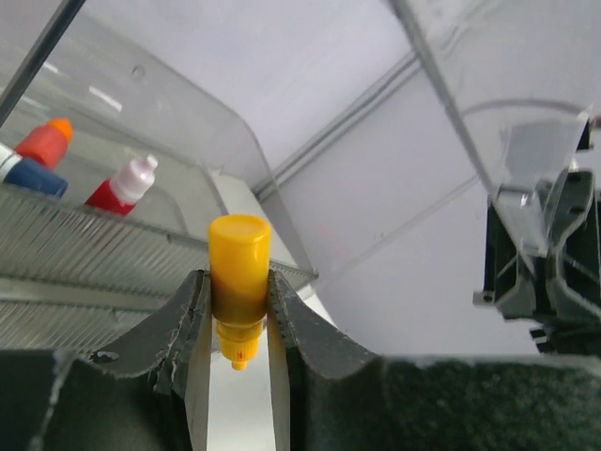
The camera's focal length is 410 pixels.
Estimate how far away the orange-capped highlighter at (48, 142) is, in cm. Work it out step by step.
Physical size ~ 2.2 cm
Opposite edges: (34, 128), (62, 156)
Size in pixels = sqrt((62 - 34)**2 + (156 - 128)**2) = 40 px
Distance from the camera = focal length * physical size / size in pixels = 410 * 2.2 / 40 = 22.6 cm
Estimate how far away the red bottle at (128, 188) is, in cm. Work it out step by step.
Physical size ~ 1.7 cm
Opposite edges: (115, 176), (140, 199)
Size in pixels = sqrt((140 - 115)**2 + (199 - 176)**2) = 34 px
Distance from the camera = focal length * physical size / size in pixels = 410 * 1.7 / 34 = 20.5 cm
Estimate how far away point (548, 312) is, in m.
0.27
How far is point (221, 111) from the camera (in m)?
0.37
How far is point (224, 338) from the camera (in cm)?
14.1
